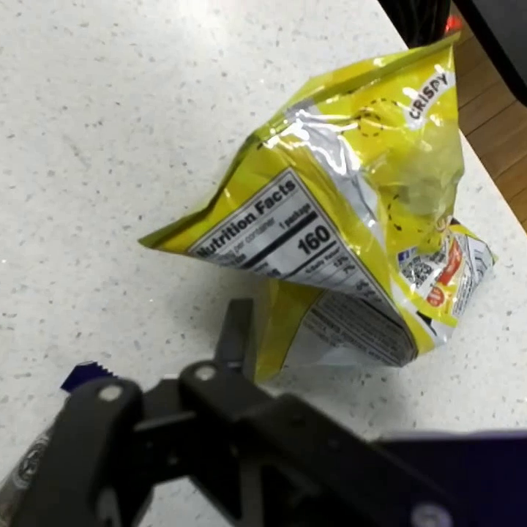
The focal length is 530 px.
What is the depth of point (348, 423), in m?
0.26
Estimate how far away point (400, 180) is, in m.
0.18
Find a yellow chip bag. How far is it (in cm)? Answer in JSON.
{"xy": [337, 204], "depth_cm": 17.2}
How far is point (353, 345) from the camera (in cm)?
21.0
